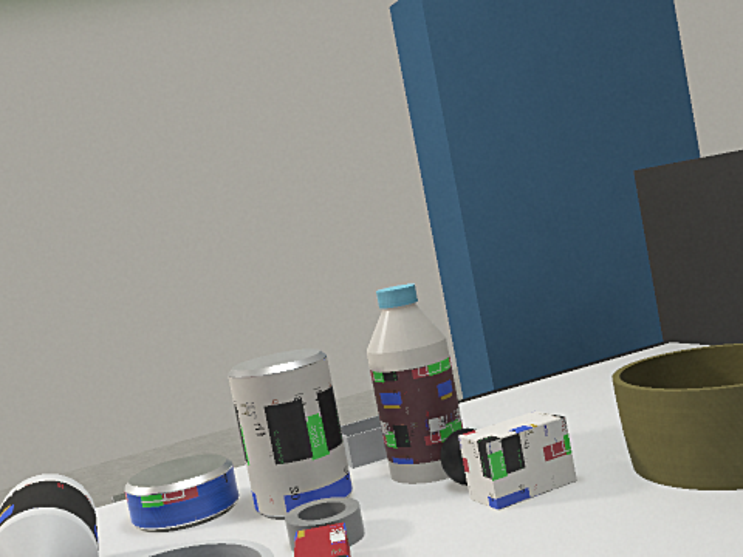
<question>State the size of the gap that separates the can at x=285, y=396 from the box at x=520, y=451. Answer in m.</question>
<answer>Around 0.093 metres</answer>
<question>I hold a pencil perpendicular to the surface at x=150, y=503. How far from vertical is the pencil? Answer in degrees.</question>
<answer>Around 90°</answer>
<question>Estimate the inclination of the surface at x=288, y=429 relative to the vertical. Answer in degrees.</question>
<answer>Around 0°</answer>
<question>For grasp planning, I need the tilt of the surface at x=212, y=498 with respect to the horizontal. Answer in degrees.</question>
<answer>Around 90°</answer>
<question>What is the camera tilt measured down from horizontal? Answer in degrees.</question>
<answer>Around 4°</answer>
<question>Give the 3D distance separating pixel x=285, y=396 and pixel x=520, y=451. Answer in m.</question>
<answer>Around 0.162 metres</answer>
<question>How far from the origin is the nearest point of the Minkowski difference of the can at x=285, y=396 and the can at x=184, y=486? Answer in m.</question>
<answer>Around 0.020 metres</answer>
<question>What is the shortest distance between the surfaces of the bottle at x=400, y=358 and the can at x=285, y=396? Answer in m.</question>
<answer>Around 0.032 metres</answer>
